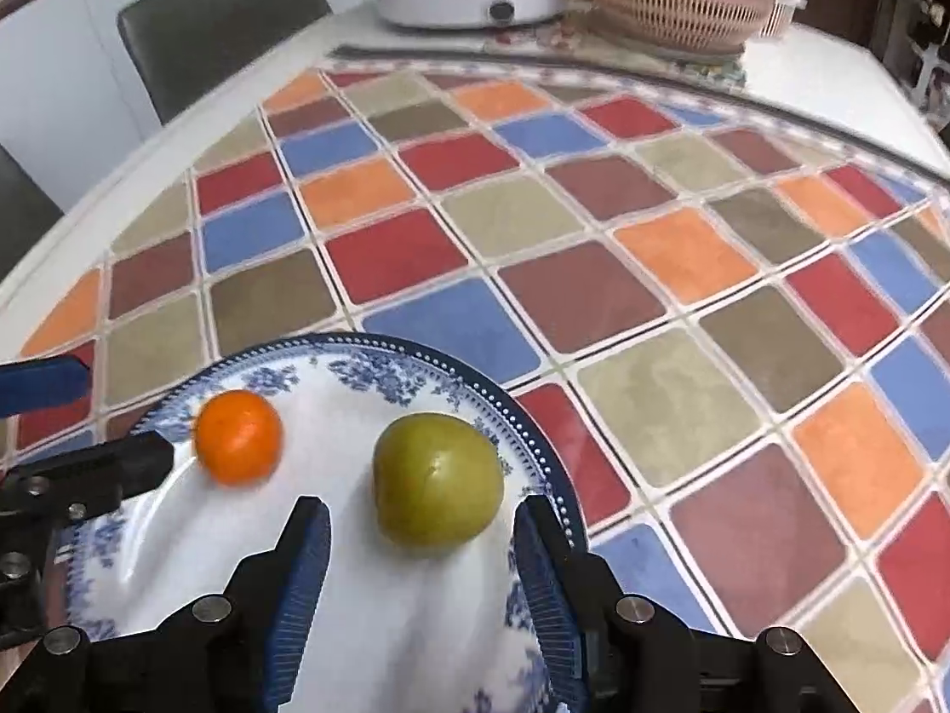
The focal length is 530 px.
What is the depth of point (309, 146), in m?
0.391
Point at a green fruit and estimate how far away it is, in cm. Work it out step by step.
Location: (435, 472)
Edge pixels: (438, 413), (438, 549)
Apparent size = 549 - 413 = 136 px
Real size: about 4.6 cm
Distance from the camera = focal length * real size / apparent size = 530 * 4.6 / 136 = 17.9 cm
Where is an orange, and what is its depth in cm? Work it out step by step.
Location: (236, 434)
Edge pixels: (237, 390), (237, 485)
Apparent size = 485 - 390 = 95 px
Real size: about 3.8 cm
Distance from the camera = focal length * real size / apparent size = 530 * 3.8 / 95 = 21.2 cm
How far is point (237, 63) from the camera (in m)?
0.672
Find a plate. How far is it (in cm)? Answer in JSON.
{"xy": [420, 698], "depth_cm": 15.6}
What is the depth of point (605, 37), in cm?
49.4
